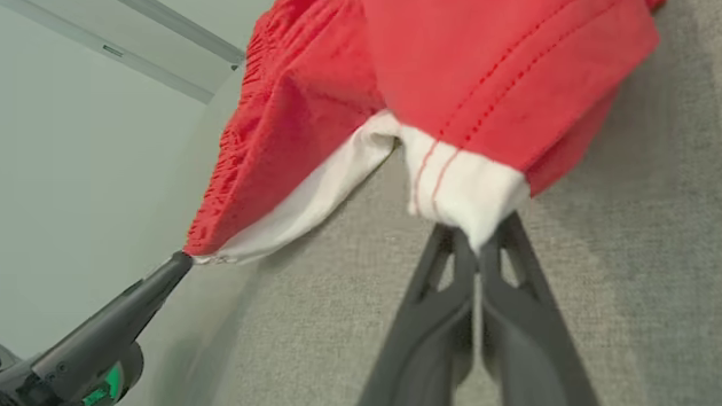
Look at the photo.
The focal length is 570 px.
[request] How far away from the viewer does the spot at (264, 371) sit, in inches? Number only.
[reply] 11.1
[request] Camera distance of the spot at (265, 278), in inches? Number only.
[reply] 12.5
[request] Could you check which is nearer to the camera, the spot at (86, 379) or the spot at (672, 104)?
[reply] spot at (672, 104)
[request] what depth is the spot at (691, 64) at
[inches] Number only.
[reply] 4.9
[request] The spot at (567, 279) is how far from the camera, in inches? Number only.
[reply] 5.4
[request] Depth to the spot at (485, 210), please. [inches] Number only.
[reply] 3.6
